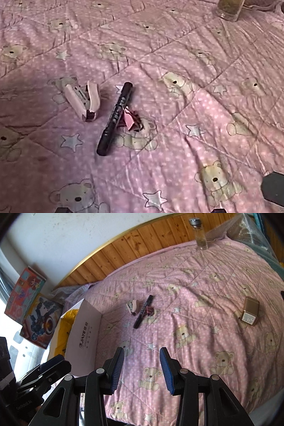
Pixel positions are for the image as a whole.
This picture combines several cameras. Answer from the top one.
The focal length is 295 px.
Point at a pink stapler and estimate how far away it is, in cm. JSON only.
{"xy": [83, 99], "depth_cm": 39.3}
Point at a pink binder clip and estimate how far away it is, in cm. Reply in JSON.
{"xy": [131, 120], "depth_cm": 39.0}
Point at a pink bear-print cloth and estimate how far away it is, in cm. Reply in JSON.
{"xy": [164, 120], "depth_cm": 42.1}
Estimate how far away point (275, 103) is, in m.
0.508
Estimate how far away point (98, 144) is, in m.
0.360
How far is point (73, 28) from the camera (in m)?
0.525
